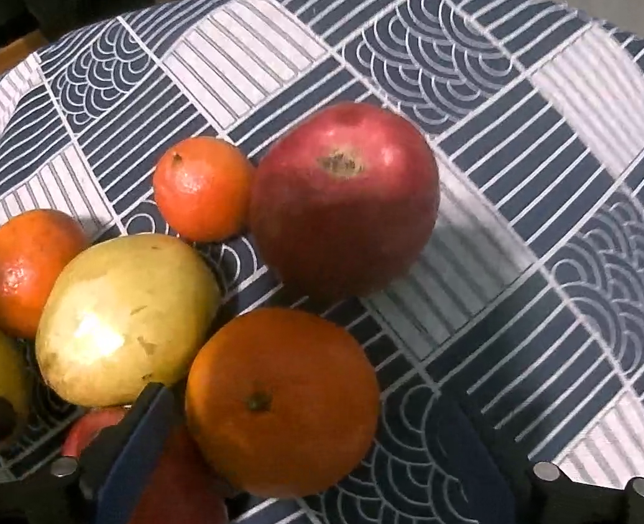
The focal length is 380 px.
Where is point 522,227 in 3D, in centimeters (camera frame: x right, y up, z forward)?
(9.1, 1.7, 15.7)

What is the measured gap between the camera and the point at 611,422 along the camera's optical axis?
0.407 feet

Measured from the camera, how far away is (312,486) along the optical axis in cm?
10.4

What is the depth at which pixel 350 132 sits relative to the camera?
0.379 ft

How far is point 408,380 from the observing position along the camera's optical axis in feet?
0.484

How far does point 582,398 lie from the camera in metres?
0.131

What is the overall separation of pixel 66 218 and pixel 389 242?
14.9cm

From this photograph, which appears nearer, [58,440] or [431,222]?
[431,222]

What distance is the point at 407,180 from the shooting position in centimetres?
11.5

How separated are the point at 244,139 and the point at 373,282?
0.337 feet

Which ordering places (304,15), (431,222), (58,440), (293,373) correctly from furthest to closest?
1. (304,15)
2. (58,440)
3. (431,222)
4. (293,373)

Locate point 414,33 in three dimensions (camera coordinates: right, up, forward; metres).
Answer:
(0.050, 0.122, 0.175)

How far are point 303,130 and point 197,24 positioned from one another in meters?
0.140

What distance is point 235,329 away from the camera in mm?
118

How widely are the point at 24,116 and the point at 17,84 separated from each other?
5.3 cm

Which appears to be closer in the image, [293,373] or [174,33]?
[293,373]

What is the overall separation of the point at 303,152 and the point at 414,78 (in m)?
0.098

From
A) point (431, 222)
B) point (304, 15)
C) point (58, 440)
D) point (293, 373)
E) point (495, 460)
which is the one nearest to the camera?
point (495, 460)

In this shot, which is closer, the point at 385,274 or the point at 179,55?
the point at 385,274

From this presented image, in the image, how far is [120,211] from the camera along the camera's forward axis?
0.602 feet

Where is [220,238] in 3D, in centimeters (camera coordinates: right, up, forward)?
(-4.2, 1.0, 15.8)

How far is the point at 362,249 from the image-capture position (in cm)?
12.1
